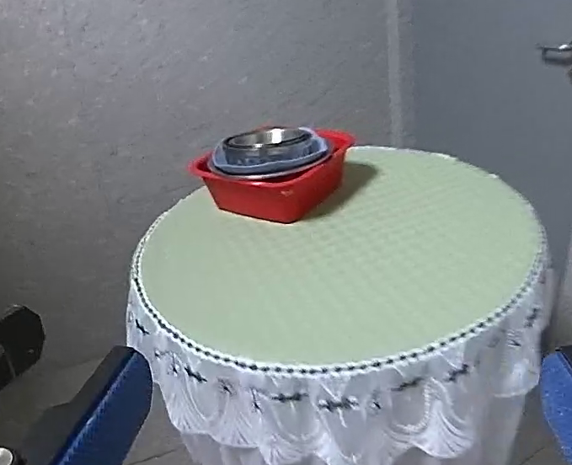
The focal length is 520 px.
The steel bowl at pixel column 269, row 143 lies at roughly 2.6 feet from the camera.
The segment joining pixel column 129, row 4 and the steel bowl at pixel column 269, row 143 has a length of 2.7 feet.
The depth of pixel column 129, row 4 is 4.2 feet.
A string stretched from pixel column 25, row 403 to pixel column 183, row 76 would measure 3.9 feet.
The 3D distance between pixel column 53, row 229 and pixel column 546, row 79 comes to 4.7 feet.
